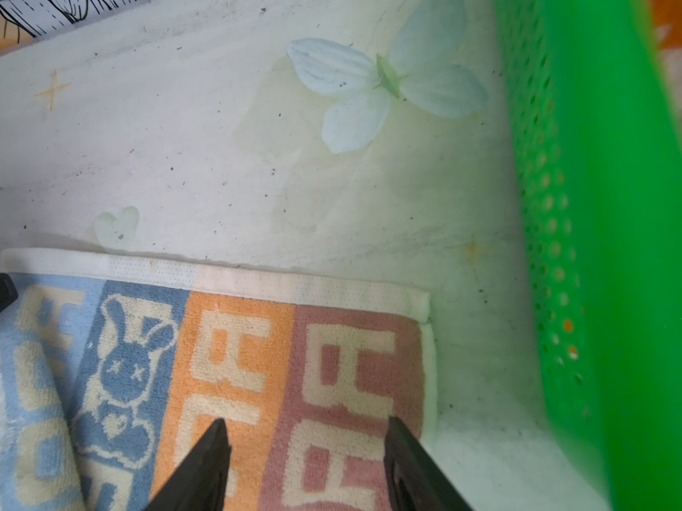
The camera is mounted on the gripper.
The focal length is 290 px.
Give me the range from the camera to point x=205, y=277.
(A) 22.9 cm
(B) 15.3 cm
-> (B) 15.3 cm
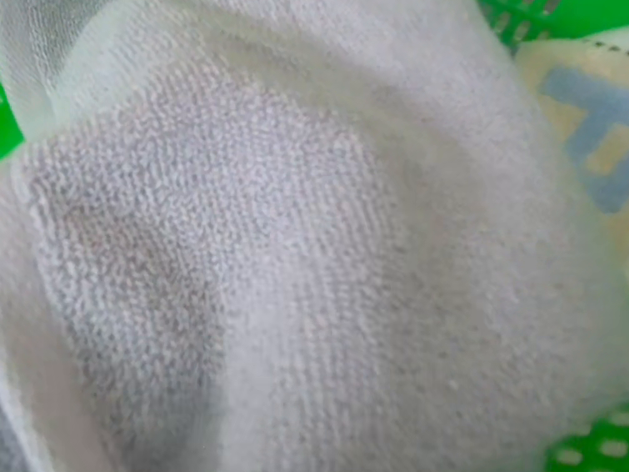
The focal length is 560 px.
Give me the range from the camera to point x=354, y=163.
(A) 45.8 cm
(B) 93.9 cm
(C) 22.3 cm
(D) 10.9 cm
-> (D) 10.9 cm
